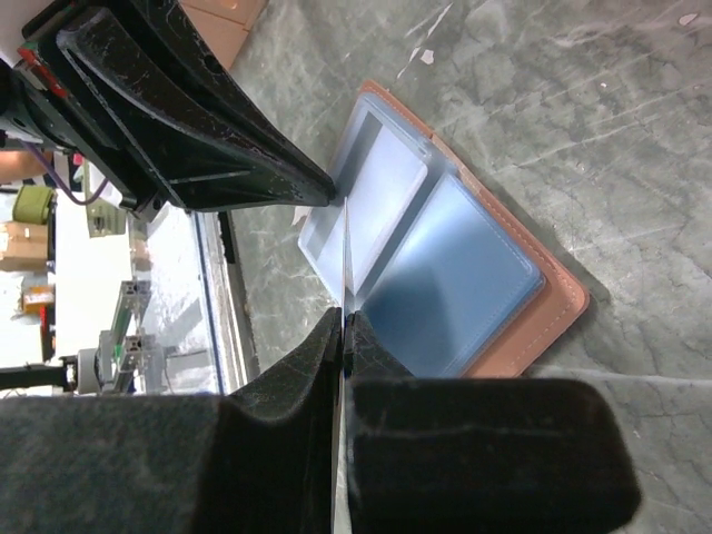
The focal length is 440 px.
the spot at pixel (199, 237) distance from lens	50 cm
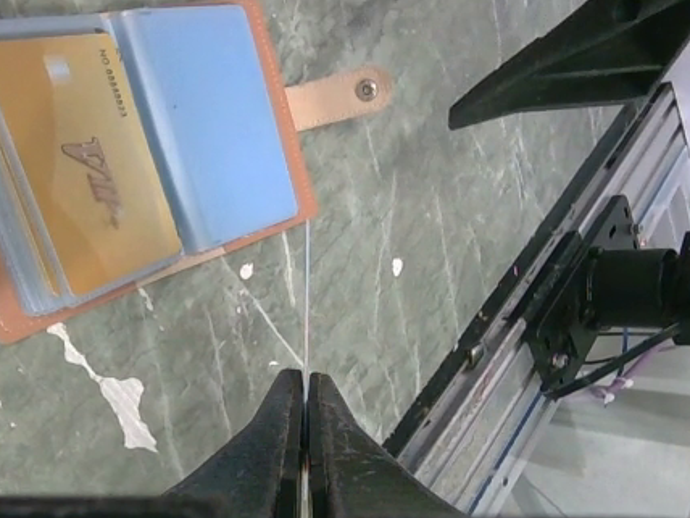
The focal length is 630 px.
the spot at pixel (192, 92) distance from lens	26 cm
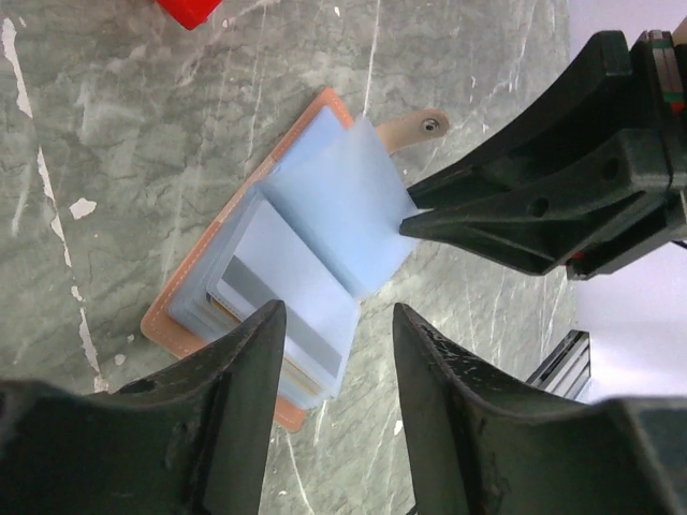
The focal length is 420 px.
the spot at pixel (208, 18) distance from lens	19 cm
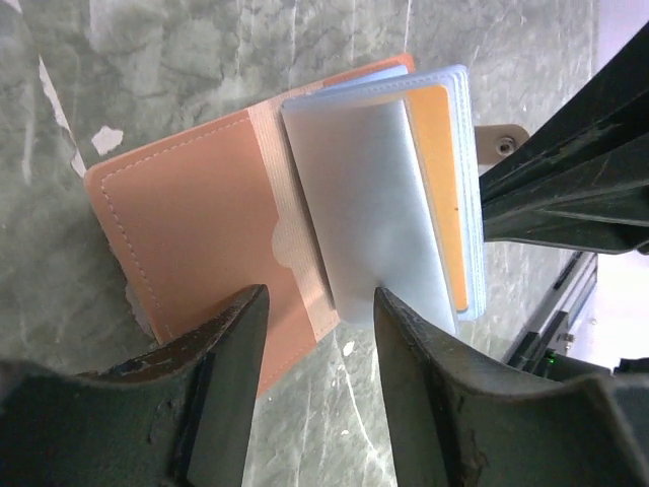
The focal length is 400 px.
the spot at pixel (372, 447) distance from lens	23 cm
